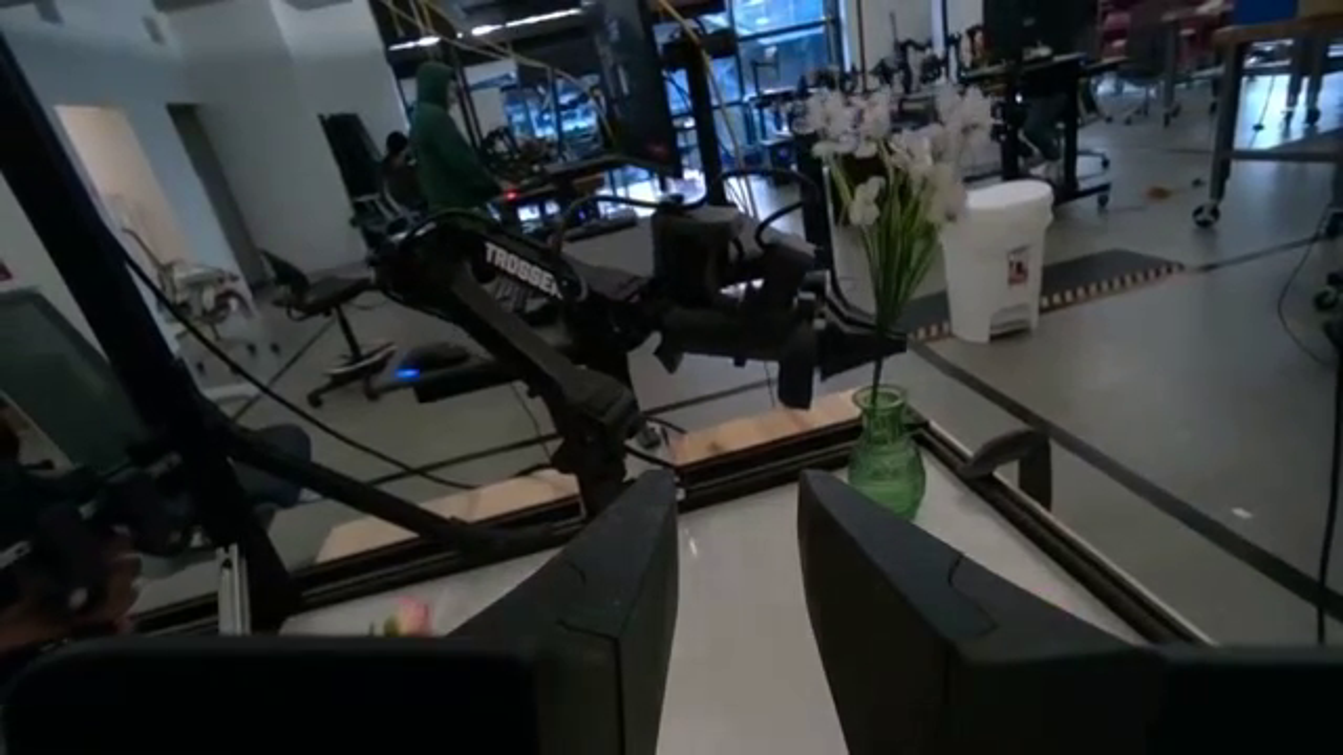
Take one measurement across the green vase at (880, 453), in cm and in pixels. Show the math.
True size: about 6.2 cm
Endpoints: (853, 453), (920, 453)
Size in the image = 920 - 853 = 67 px
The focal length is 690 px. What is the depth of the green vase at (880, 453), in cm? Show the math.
Depth = focal length * true size / size in the image = 690 * 6.2 / 67 = 63.9 cm
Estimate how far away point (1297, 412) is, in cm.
214.3
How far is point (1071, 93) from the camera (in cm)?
434.1
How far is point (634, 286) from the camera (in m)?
0.63
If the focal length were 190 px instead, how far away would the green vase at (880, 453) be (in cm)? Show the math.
Depth = focal length * true size / size in the image = 190 * 6.2 / 67 = 17.6 cm
